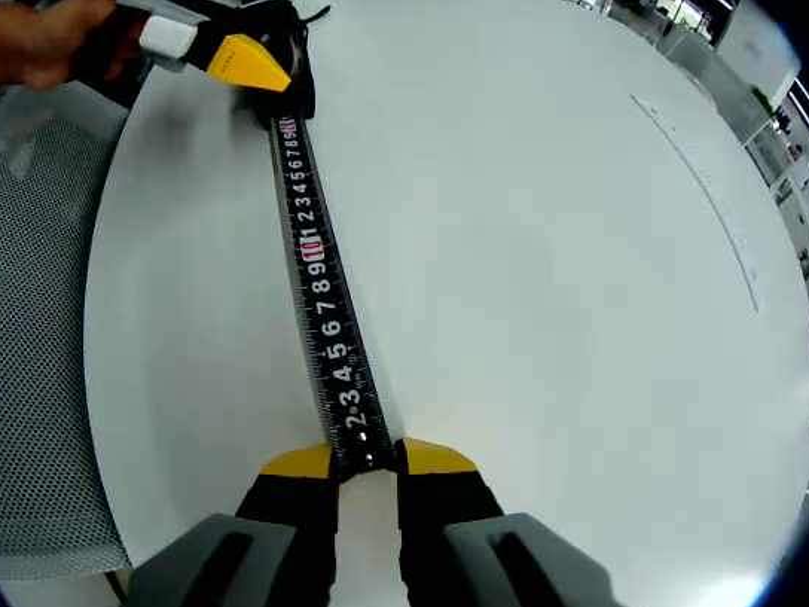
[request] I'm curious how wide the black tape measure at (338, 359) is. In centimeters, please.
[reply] Approx. 2cm.
